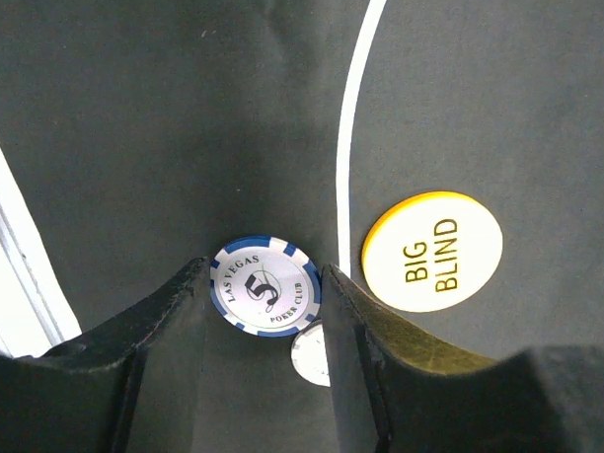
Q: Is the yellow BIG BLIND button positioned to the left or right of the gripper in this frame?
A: From what I can see, right.
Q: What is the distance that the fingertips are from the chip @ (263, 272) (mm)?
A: The chip @ (263, 272) is 7 mm away.
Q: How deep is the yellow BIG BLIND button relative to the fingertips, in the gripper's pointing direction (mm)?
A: That'd be 7 mm.
